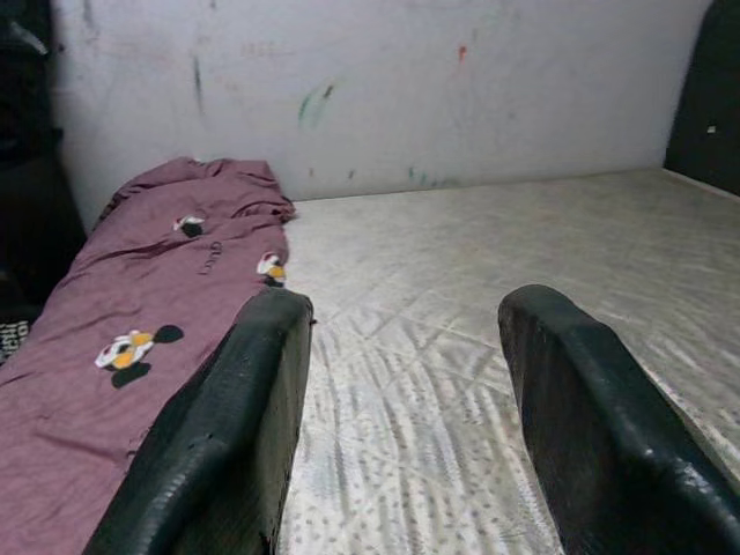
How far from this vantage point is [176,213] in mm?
1131

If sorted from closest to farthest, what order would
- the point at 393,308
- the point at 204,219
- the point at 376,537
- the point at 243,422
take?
the point at 243,422
the point at 376,537
the point at 393,308
the point at 204,219

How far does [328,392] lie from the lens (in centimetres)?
67.9

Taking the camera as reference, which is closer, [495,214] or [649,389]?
[649,389]

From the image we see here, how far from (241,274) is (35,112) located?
57.8cm

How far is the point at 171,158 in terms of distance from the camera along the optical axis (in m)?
1.29

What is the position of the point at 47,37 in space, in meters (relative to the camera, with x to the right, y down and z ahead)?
(-0.759, -0.553, 1.111)

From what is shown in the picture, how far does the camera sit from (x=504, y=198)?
1.34 m

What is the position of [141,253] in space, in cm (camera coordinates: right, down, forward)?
(-49.4, -4.1, 101.6)

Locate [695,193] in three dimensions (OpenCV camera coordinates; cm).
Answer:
(90.8, -22.0, 131.3)

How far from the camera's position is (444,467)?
561mm

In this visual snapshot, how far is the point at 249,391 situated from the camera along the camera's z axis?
0.06 metres

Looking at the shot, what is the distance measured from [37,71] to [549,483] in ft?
4.32

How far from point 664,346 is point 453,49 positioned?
3.071 feet

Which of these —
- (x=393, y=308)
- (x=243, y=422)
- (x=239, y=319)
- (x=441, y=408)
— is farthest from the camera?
(x=393, y=308)

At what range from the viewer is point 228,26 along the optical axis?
117.9 cm

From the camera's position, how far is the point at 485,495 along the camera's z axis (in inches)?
20.74

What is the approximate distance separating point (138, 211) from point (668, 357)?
1131 millimetres

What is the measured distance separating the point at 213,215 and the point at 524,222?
2.525ft

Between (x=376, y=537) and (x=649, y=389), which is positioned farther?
(x=376, y=537)

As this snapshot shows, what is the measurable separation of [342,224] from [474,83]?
564 millimetres

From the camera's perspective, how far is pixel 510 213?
1243mm

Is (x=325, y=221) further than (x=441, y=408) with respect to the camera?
Yes
